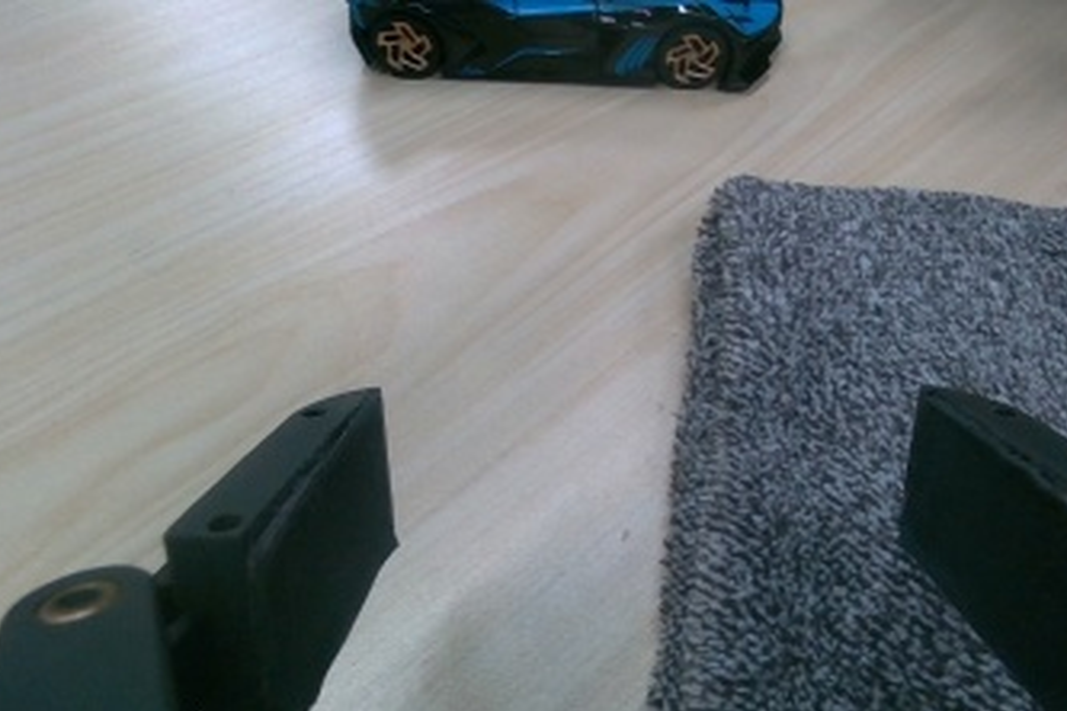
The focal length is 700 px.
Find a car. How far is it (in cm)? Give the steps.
Pixel: (687, 43)
Edge pixels: (357, 46), (777, 46)
Apparent span = 777 - 357 = 420 px
Physical span ~ 13.3 cm
Distance = focal length * physical span / apparent span = 700 * 13.3 / 420 = 22.2 cm
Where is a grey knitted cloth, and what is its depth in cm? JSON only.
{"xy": [876, 293], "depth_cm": 15.3}
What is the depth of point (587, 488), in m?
0.149
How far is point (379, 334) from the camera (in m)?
0.169
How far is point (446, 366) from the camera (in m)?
0.165
